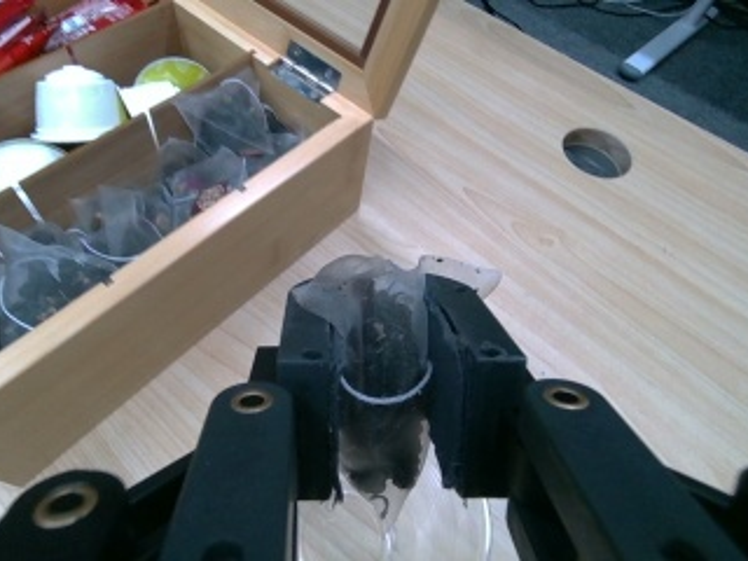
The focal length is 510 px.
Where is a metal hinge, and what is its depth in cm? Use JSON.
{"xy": [305, 73], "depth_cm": 27.1}
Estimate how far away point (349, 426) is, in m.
0.10
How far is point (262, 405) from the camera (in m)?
0.07
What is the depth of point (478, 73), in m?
0.40
